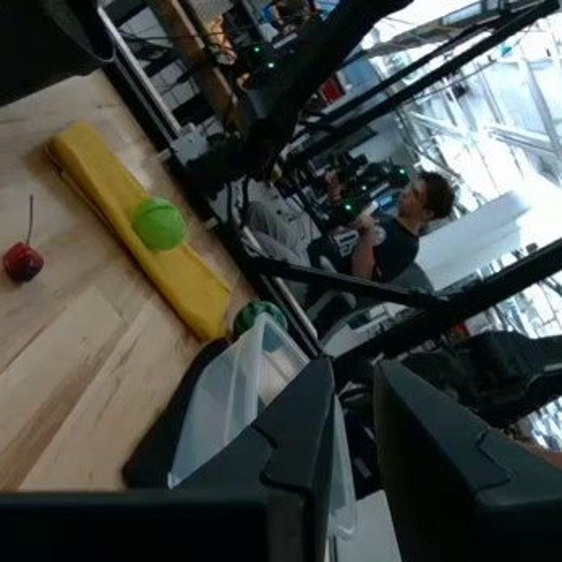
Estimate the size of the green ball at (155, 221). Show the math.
True size ≈ 5.2 cm
Edges: (138, 204), (178, 244)
Apparent size = √((178 − 138)² + (244 − 204)²) = 57 px
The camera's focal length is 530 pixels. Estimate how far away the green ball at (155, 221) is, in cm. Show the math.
Distance from the camera = focal length × true size / apparent size = 530 × 5.2 / 57 = 48.4 cm
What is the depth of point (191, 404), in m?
0.42
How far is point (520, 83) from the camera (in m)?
4.60
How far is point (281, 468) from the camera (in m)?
0.06
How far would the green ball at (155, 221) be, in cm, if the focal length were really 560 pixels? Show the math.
Distance from the camera = focal length × true size / apparent size = 560 × 5.2 / 57 = 51.1 cm
